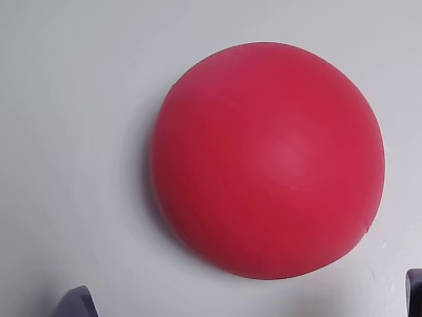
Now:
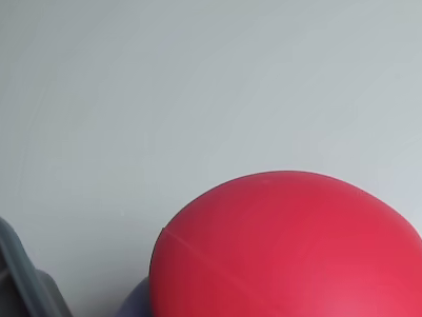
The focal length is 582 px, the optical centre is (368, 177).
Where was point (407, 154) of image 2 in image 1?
[407, 175]
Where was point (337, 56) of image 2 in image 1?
[303, 33]
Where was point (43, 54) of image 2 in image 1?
out of view
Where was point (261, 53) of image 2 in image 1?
[199, 33]
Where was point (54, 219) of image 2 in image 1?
out of view
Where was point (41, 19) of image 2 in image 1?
out of view
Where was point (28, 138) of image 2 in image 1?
out of view
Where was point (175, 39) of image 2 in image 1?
[91, 21]
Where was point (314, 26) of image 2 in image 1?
out of view
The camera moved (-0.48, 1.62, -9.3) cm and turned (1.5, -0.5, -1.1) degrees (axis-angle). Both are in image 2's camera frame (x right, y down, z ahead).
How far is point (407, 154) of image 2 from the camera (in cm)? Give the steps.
In image 1: (407, 175)
Lens distortion: small
Without the rotation = (407, 175) rotated by (-1.5, 0.5, 1.1) degrees = (412, 191)
Shift in y = 191 - 154 = 37 px
Pixels from centre = 191 - 177 = 14 px
Depth = (focal length * move down - pixels from centre * move ahead) / shift = (582 * 1.62 - 14 * (-9.3)) / 37 = (942.84 - (-130.2)) / 37 = 1073.04 / 37 = 29.0 cm
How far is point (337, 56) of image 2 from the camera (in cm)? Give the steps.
In image 1: (303, 33)
Lens distortion: too large to triangulate
Depth by eye ≈ 30.8 cm
